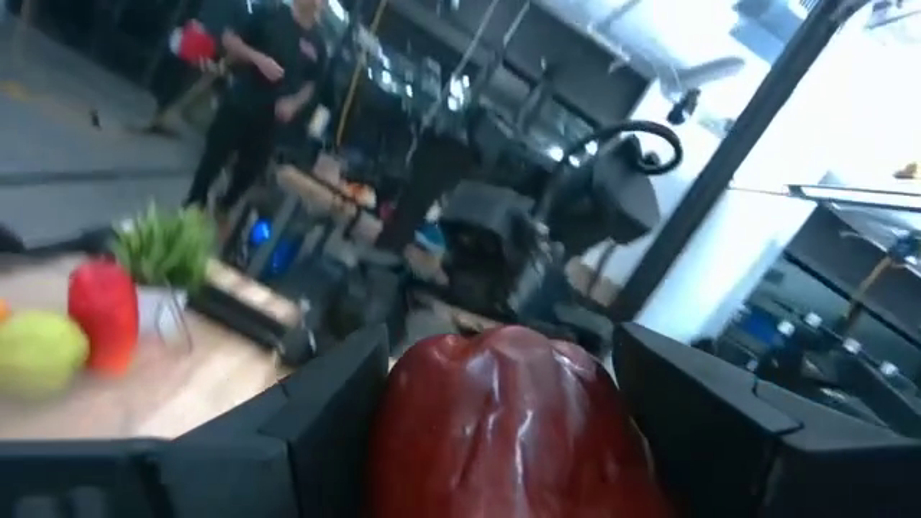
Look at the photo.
Input: whats the distance gripper tips -> the dark red wrinkled fruit at 507,441
In centimeters, please.
Output: 3.6 cm.
